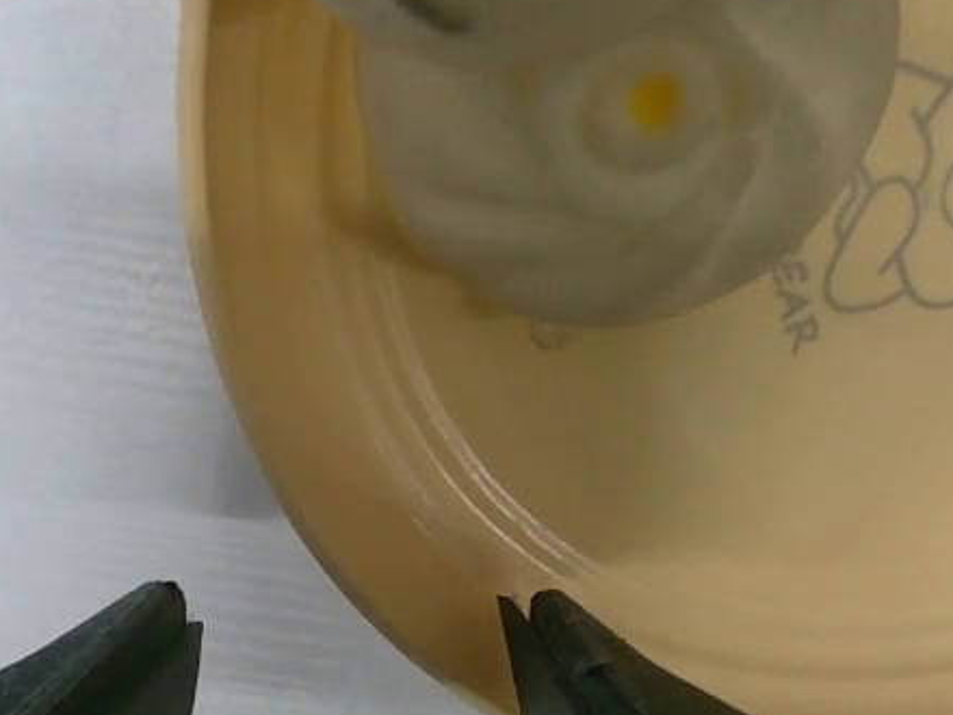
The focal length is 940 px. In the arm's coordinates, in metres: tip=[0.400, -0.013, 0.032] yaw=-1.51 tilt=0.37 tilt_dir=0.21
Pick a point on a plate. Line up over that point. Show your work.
Plate: pixel (910, 486)
Spot straight below the gripper: (365, 542)
Offset right in the image ≈ 0.089 m
Offset up in the image ≈ 0.016 m
Image right, in the arm's axes = (cos(yaw), sin(yaw)) = (cos(-1.51), sin(-1.51)) = (0.061, -0.998)
Image up, in the arm's axes = (-sin(yaw), cos(yaw)) = (0.998, 0.061)
Move = offset right * image right + offset up * image up = 0.089 * (0.061, -0.998) + 0.016 * (0.998, 0.061) = (0.021, -0.088) m
Goal = tip + move = (0.400, -0.013) + (0.021, -0.088) = (0.421, -0.101) m
Length of the move = sqrt(0.021^2 + (-0.088)^2) = 0.090 m
Lined up before moving (within 0.02 m)? 0.090 >= 0.02, so no
